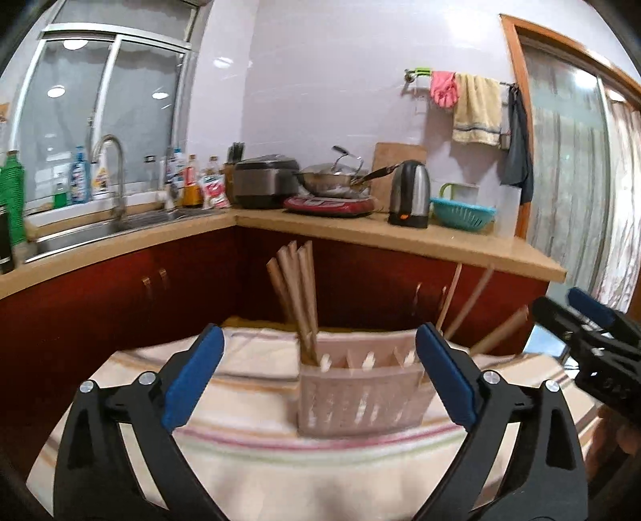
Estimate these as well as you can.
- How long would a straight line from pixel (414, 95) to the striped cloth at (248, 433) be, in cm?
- 140.1 cm
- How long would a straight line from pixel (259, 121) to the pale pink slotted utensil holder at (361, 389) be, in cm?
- 164.9 cm
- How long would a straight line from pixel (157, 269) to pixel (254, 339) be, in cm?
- 39.5 cm
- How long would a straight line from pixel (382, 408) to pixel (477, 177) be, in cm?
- 112.2 cm
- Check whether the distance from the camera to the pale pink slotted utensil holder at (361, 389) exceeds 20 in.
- No
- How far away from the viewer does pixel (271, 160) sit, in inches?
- 39.5 in
